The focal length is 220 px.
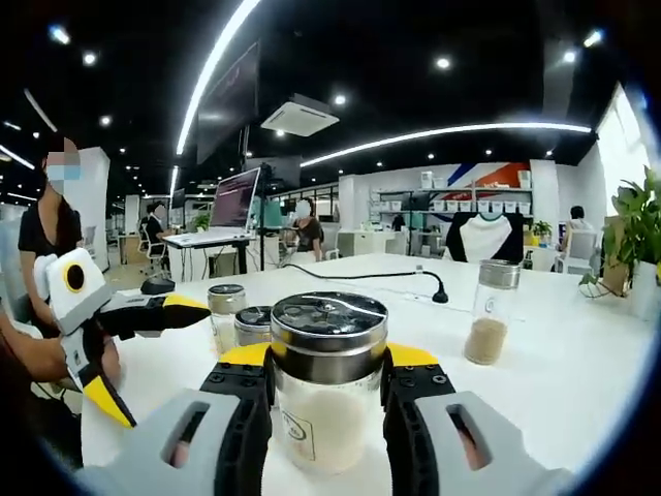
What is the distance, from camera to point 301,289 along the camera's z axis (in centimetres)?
51.0

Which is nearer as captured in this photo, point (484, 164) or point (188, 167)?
point (484, 164)

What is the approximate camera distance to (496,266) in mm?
182

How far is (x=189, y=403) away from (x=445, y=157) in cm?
569.0

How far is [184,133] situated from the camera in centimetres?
276.7

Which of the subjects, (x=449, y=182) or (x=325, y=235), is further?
(x=449, y=182)

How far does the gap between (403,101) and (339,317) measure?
372.2 cm

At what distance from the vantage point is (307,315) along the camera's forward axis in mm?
92

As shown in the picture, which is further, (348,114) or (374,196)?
(374,196)

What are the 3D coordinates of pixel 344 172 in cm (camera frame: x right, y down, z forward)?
(43.5, -208.2, 574.1)

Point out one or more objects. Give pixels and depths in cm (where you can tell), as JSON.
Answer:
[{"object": "steel lid", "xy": [328, 336], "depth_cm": 7.6}, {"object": "white table", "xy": [558, 362]}, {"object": "seasoning bottle", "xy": [326, 384], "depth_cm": 7.6}]

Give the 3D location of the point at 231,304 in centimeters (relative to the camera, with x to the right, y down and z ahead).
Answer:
(-10.0, 5.8, 20.4)

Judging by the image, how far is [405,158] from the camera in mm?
4873

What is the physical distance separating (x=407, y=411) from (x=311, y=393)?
0.043 metres

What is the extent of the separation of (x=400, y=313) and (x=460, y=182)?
518.5 centimetres

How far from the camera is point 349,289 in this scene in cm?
52.1

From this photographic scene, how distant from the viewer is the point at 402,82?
2.246 metres

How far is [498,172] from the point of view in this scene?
3.542 meters
